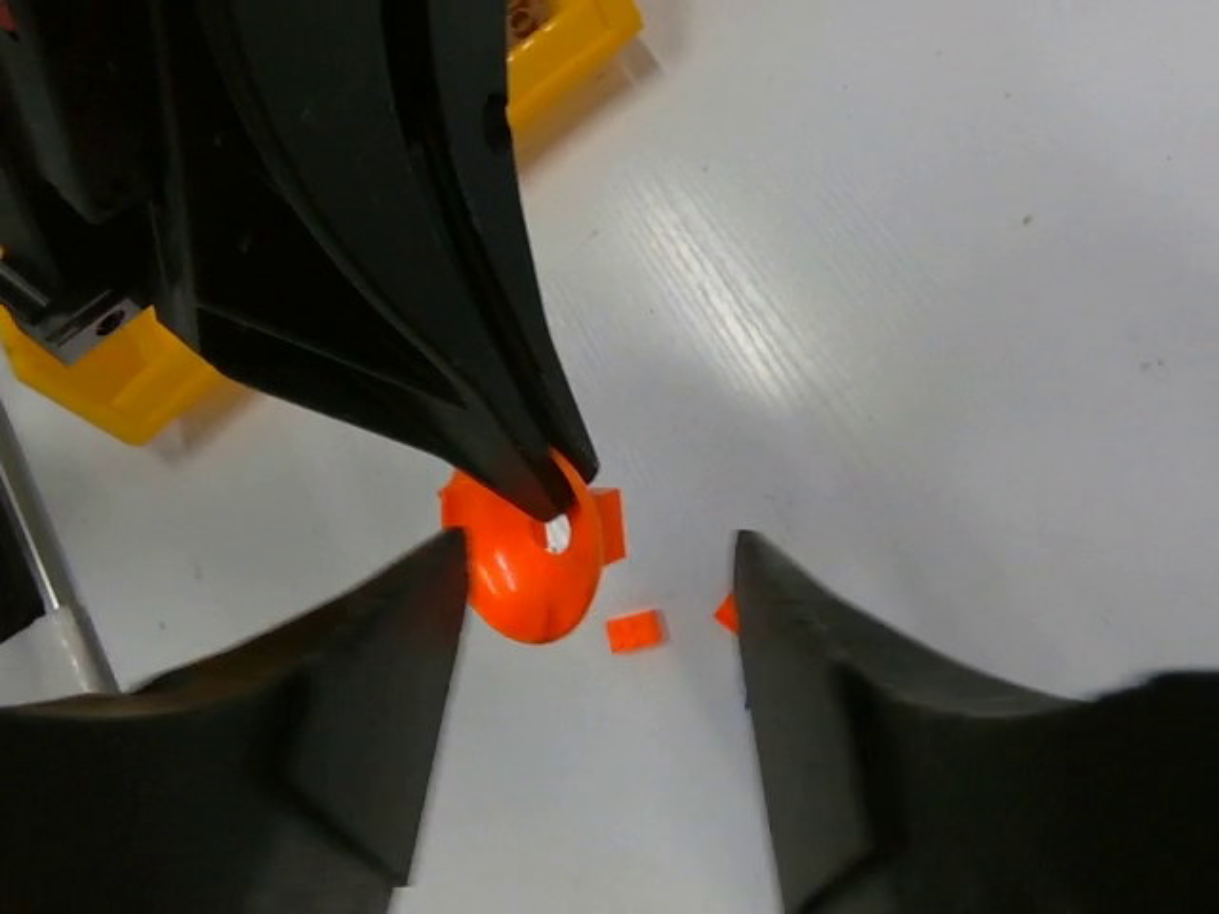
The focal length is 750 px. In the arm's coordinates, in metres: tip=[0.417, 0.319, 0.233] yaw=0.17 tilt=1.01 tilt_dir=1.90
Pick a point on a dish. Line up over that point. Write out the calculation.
Dish: at (511, 581)
Where the gripper would land: (605, 544)
Error right in the picture ≈ -0.022 m
Error up in the picture ≈ -0.008 m
Picture right, in the arm's axes = (cos(yaw), sin(yaw)) = (cos(0.17), sin(0.17)) = (0.986, 0.169)
Picture up, in the arm's axes = (-sin(yaw), cos(yaw)) = (-0.169, 0.986)
Move = error right · picture right + error up · picture up = -0.022 · (0.986, 0.169) + (-0.008) · (-0.169, 0.986) = (-0.020, -0.012) m
Goal = tip + move = (0.417, 0.319) + (-0.020, -0.012) = (0.397, 0.307) m
Length of the move = √((-0.020)² + (-0.012)²) = 0.023 m
Lined up before moving (within 0.02 m)? 0.023 ≥ 0.02, so no
